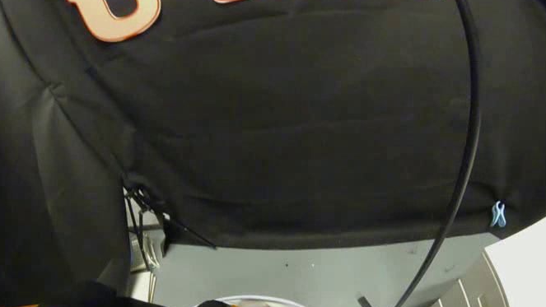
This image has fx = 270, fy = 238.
(1) Which one is closer up, point (245, 131) or point (174, 171)? Tell me briefly.
Solution: Point (245, 131) is nearer the lens.
(2) Find the distance between point (217, 101) and point (174, 171). Tell me briefly.
Solution: Around 39.9cm.
(3) Which of these is closer to the viewer: point (51, 263) or point (394, 289)? Tell me briefly.
Solution: The nearer one is point (51, 263).
